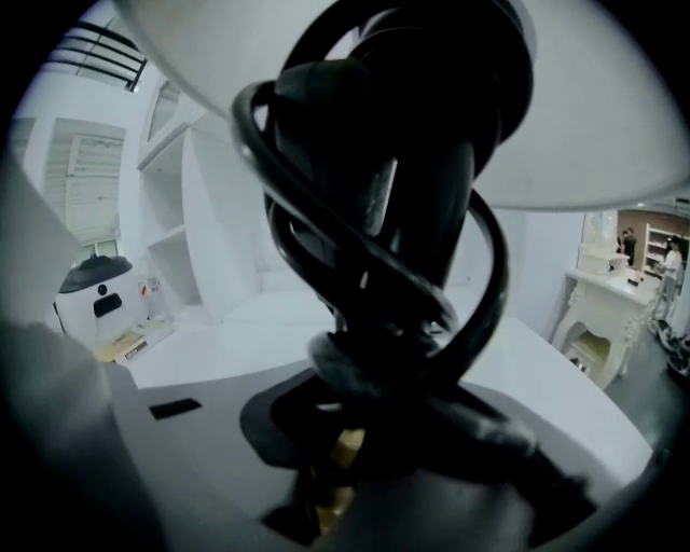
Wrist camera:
Which sits closer to the camera, the point at x=284, y=333 or the point at x=262, y=239, in this frame?
(A) the point at x=284, y=333
(B) the point at x=262, y=239
A
Which has the larger distance to the camera, the point at x=278, y=346 or the point at x=247, y=222?
(A) the point at x=278, y=346
(B) the point at x=247, y=222
B
What's the camera's distance to the point at x=300, y=316?
(A) 53.6 in
(B) 14.6 in
(C) 7.6 in
(D) 28.0 in
B
